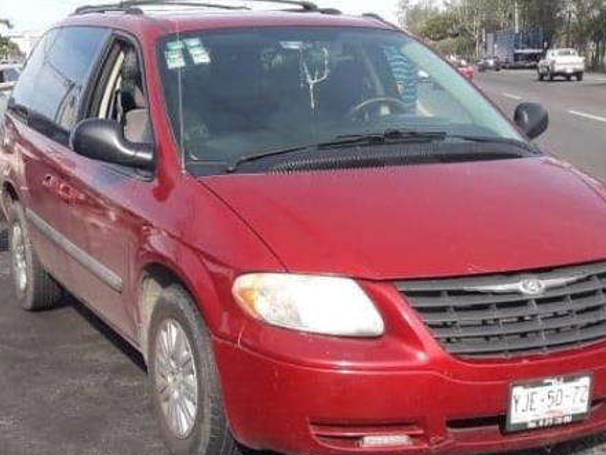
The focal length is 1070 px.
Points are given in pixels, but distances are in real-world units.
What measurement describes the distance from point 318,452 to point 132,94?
6.79 feet

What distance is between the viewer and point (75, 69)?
5.58 metres

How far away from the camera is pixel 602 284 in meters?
3.65

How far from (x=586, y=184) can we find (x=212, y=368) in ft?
5.34

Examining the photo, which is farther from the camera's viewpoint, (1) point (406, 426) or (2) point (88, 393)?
(2) point (88, 393)

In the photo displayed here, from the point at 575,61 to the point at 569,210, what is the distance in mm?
49244

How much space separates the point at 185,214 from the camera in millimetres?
3904

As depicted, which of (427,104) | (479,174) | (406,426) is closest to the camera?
(406,426)

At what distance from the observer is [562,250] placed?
3608 millimetres

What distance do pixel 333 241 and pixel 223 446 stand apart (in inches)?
34.4

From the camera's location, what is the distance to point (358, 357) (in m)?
3.37

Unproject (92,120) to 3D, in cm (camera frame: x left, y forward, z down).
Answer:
(87, 439, -44)

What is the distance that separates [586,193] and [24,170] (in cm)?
338

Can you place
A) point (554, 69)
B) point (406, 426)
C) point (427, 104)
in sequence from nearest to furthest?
point (406, 426) → point (427, 104) → point (554, 69)

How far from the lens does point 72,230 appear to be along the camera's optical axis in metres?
5.16

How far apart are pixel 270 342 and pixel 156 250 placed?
78 cm

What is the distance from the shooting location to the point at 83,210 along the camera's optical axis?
4.92m

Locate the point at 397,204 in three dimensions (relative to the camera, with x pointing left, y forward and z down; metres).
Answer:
(-0.33, 3.78, -0.08)

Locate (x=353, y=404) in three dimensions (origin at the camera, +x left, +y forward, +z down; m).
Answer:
(-0.16, 3.38, 0.55)

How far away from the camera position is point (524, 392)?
3459mm

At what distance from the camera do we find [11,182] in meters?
6.59

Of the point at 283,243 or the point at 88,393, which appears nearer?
the point at 283,243

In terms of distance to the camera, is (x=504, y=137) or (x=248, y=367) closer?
(x=248, y=367)
